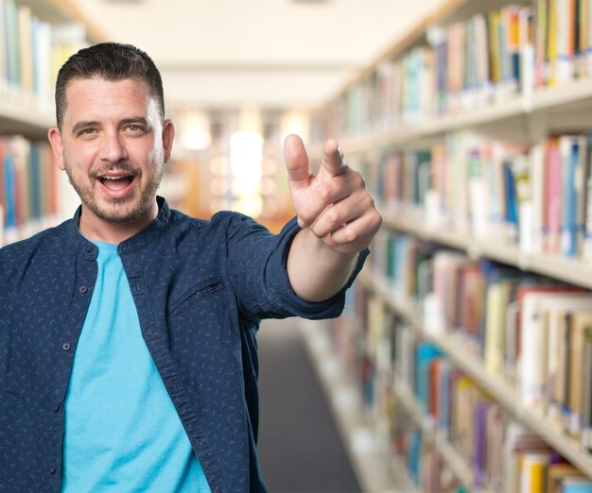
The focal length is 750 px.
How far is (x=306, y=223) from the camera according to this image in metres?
1.07

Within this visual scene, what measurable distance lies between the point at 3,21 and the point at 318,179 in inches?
63.4

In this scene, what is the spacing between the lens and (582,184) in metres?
1.84

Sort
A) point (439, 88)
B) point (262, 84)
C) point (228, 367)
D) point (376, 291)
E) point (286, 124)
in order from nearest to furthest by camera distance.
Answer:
1. point (228, 367)
2. point (439, 88)
3. point (376, 291)
4. point (262, 84)
5. point (286, 124)

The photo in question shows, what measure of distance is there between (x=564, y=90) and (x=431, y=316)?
4.89ft

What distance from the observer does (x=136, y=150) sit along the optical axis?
4.29ft

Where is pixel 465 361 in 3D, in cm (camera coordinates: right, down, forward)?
(59, 40, 258)

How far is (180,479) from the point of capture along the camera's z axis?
1.22 meters

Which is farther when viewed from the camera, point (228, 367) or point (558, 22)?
point (558, 22)

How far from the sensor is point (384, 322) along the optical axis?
4191mm

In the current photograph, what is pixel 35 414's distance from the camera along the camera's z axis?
1.24m

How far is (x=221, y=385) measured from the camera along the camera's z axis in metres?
1.27

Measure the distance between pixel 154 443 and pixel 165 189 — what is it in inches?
247

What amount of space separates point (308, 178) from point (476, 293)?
1.65 meters

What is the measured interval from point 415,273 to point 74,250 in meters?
2.36

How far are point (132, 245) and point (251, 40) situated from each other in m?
7.33

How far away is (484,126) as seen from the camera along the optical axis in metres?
2.67

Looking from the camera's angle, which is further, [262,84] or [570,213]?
[262,84]

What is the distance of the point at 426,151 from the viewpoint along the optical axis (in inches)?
136

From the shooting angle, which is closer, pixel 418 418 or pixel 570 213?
pixel 570 213

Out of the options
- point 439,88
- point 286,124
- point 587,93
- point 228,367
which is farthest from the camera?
point 286,124

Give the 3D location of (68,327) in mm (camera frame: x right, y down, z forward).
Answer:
(-381, 135, 1250)

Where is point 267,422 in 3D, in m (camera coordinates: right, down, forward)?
(-0.19, 1.16, 4.90)
